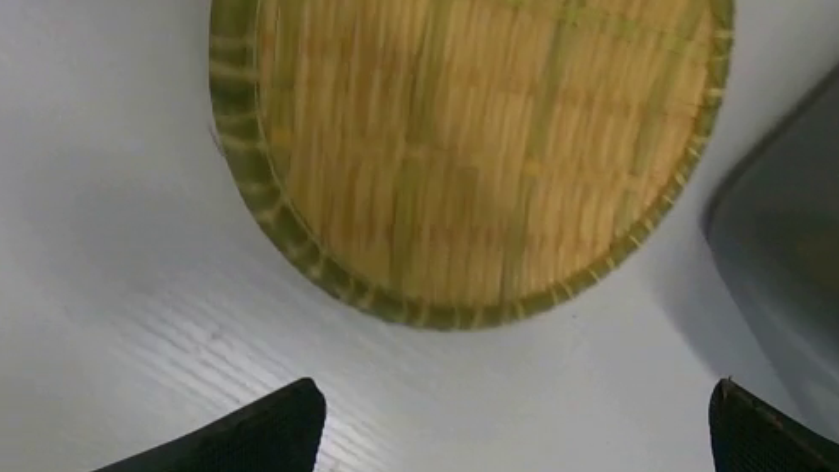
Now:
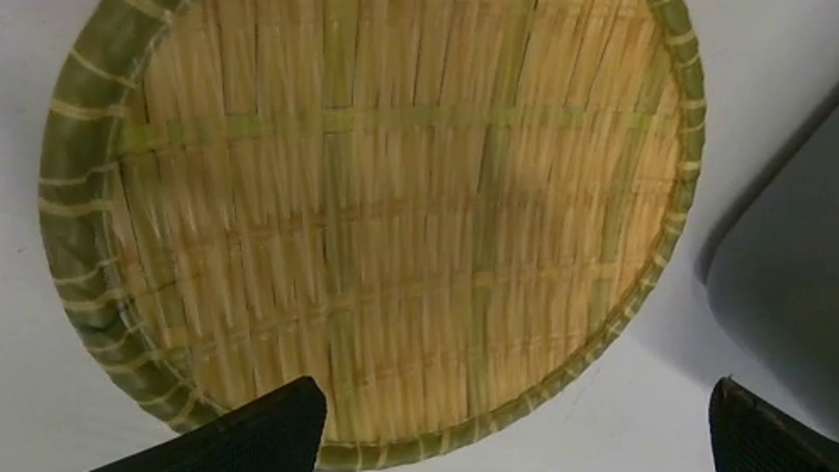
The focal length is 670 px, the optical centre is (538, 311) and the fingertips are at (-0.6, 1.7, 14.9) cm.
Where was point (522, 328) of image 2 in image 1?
[557, 223]
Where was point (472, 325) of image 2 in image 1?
[516, 209]
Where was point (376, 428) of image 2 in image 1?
[421, 288]
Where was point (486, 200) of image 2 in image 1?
[546, 91]
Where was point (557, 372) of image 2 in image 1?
[582, 273]
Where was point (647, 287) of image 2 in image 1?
[668, 204]
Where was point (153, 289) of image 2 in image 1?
[276, 84]
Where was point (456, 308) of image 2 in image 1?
[505, 188]
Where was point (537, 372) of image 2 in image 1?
[564, 270]
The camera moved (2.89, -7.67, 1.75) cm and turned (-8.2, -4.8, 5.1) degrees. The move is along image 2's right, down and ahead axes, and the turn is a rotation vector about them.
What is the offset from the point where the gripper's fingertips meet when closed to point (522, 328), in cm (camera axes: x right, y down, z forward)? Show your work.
In image 1: (557, 223)
Lens distortion: small
With the camera's turn undone = (557, 223) rotated by (8.2, 4.8, -5.1) degrees = (602, 118)
Disparity in y = 118 - 328 = -210 px
Pixels from centre = 118 - 311 = -193 px
Depth = (focal length · move down - pixels from centre · move ahead) / disparity = (670 · (-7.67) - (-193) · 1.75) / (-210) = (-5138.9 - (-337.75)) / (-210) = -4801.15 / (-210) = 22.9 cm
Right of the camera = (x - centre x) · depth / focal length = (522 - 538) · 22.9 / 670 = -0.5 cm
Down from the camera = (y - centre y) · depth / focal length = (328 - 311) · 22.9 / 670 = 0.6 cm
Offset = (right, down, depth) - fingertips = (-0.5, 0.6, 22.9) - (-0.6, 1.7, 14.9) = (0.1, -1.1, 8.0) cm
Would closing now pinch that exact spot? no
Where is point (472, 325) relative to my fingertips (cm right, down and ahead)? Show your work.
In image 1: (516, 209)
Lens distortion: small
With the camera's turn undone = (516, 209) rotated by (8.2, 4.8, -5.1) degrees = (559, 108)
Disparity in y = 108 - 325 = -217 px
Pixels from centre = 108 - 311 = -203 px
Depth = (focal length · move down - pixels from centre · move ahead) / disparity = (670 · (-7.67) - (-203) · 1.75) / (-217) = (-5138.9 - (-355.25)) / (-217) = -4783.65 / (-217) = 22.0 cm
Right of the camera = (x - centre x) · depth / focal length = (472 - 538) · 22.0 / 670 = -2.2 cm
Down from the camera = (y - centre y) · depth / focal length = (325 - 311) · 22.0 / 670 = 0.5 cm
Offset = (right, down, depth) - fingertips = (-2.2, 0.5, 22.0) - (-0.6, 1.7, 14.9) = (-1.6, -1.2, 7.1) cm
Would closing now pinch that exact spot? no
